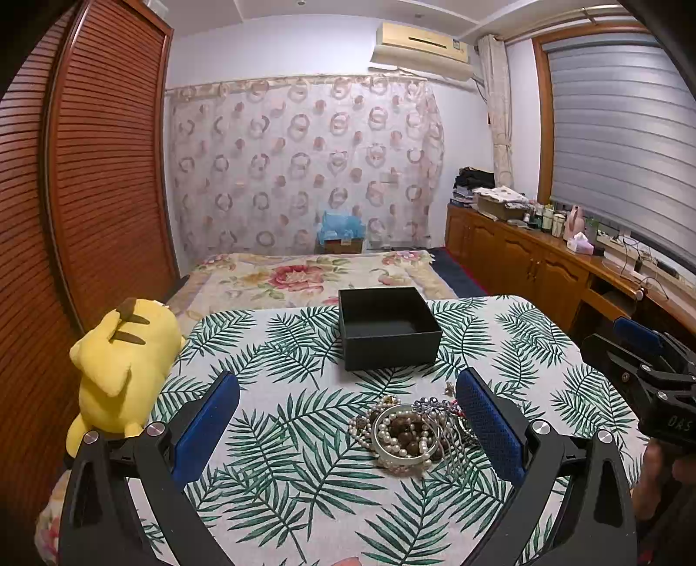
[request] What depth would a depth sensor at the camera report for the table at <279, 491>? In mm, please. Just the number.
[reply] 195
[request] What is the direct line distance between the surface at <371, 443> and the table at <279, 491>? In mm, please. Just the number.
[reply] 107
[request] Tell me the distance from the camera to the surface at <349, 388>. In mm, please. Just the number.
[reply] 320
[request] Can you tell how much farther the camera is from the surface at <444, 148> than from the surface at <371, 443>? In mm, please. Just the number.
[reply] 1751
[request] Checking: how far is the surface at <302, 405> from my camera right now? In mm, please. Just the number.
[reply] 294
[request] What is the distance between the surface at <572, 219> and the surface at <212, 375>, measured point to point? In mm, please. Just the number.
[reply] 1847
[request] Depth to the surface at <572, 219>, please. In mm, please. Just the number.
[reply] 1145
